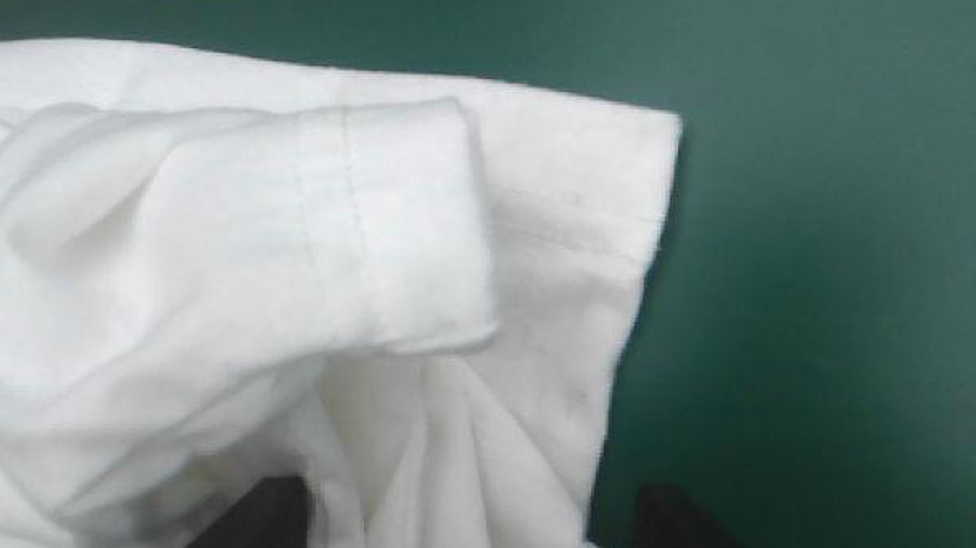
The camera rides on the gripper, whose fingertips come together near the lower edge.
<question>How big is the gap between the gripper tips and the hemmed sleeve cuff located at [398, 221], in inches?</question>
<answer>2.1in.</answer>
